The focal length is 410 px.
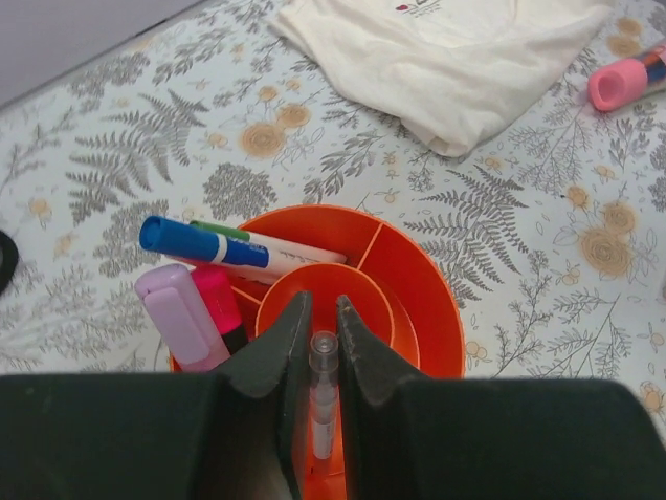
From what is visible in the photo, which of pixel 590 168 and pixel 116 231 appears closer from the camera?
pixel 116 231

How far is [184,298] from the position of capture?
17.8 cm

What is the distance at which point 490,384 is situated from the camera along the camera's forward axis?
0.110 ft

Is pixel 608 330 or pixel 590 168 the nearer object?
pixel 608 330

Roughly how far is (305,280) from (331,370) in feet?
0.246

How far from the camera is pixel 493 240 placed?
1.139ft

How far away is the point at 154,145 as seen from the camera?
0.363 metres

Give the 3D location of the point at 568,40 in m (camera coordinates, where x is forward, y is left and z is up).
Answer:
(0.427, -0.244, 0.217)

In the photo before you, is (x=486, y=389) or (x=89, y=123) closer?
(x=486, y=389)

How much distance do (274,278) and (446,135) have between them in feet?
0.726

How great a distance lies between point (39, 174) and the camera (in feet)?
1.121

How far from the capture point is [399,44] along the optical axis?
40.4 cm

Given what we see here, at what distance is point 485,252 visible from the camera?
13.44 inches

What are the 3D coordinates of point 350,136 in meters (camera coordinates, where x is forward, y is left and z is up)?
(0.384, -0.016, 0.105)

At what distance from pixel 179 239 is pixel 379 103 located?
0.270 meters

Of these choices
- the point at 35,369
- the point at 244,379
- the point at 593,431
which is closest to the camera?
the point at 593,431

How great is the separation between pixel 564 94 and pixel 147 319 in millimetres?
454

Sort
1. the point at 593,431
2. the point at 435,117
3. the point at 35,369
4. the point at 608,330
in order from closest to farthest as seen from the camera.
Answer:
1. the point at 593,431
2. the point at 35,369
3. the point at 608,330
4. the point at 435,117

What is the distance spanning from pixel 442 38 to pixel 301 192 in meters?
0.230

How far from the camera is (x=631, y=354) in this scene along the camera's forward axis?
31.3 cm

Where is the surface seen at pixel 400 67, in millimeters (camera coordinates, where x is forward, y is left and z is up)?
(386, -63, 171)

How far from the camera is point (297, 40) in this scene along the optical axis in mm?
420

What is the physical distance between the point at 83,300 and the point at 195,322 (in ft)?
0.554
